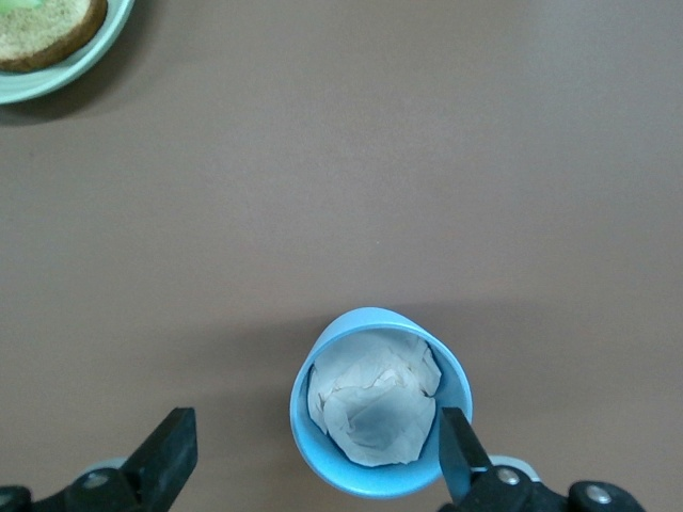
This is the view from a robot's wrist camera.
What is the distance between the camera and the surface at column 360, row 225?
27.5 cm

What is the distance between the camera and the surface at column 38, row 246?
27.2 cm

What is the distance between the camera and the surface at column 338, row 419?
20.7 cm

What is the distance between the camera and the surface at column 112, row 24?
23.7 cm

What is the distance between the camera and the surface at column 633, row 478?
28.7 cm

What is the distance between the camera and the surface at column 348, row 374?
21.2 cm

